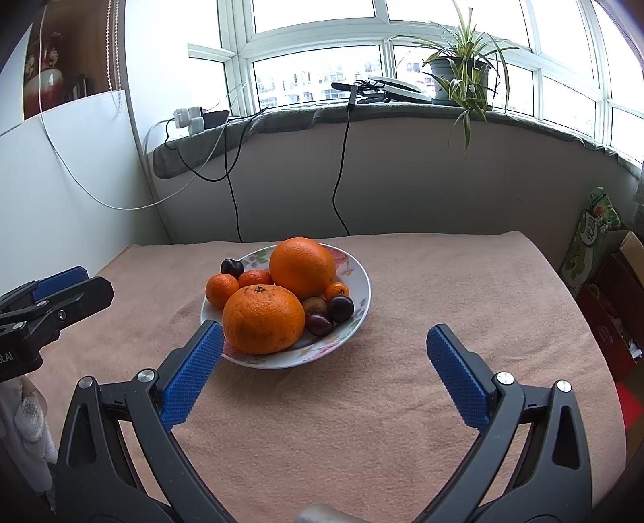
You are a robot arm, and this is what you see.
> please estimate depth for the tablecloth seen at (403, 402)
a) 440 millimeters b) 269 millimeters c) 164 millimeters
c
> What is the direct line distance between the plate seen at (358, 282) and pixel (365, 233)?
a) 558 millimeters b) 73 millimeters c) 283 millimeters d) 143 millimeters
c
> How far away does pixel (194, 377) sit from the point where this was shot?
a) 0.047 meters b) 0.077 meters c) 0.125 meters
b
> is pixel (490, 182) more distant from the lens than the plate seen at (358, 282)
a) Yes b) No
a
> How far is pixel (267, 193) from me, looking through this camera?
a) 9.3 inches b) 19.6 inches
b
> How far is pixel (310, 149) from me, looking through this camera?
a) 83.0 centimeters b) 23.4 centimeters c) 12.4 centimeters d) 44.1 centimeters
d
